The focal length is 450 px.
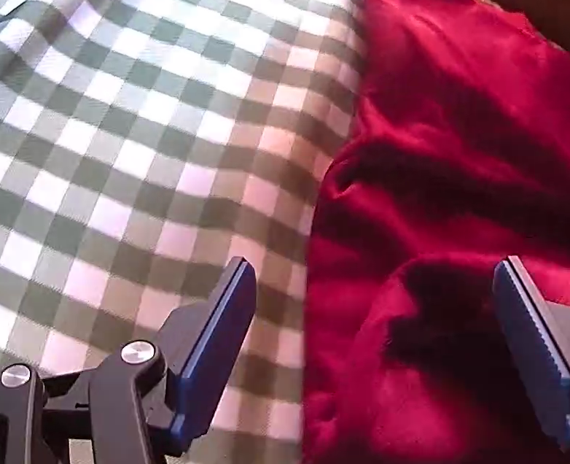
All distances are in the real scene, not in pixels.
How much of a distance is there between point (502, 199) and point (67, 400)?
21.0 centimetres

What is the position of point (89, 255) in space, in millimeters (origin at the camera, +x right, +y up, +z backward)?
(-74, -11, -157)

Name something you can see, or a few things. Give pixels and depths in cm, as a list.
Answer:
- dark red garment [489, 192]: 20.9 cm
- green-and-white checked bedcover [22, 75]: 17.0 cm

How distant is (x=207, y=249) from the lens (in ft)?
0.552

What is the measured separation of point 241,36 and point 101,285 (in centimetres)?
14.3

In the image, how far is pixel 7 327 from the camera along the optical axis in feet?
0.437

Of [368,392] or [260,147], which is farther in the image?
[260,147]

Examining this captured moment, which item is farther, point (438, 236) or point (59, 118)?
point (438, 236)

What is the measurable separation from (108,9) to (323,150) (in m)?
0.132

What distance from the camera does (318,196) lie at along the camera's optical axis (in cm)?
19.2

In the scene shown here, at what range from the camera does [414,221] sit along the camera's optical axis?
0.195 meters

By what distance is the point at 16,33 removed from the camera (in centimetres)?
16.0

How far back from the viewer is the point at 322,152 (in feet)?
0.679

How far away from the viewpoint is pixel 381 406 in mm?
132

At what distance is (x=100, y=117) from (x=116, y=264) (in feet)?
0.218

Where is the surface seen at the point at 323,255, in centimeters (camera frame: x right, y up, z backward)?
(1.5, -1.0, -18.1)

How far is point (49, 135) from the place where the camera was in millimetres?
169
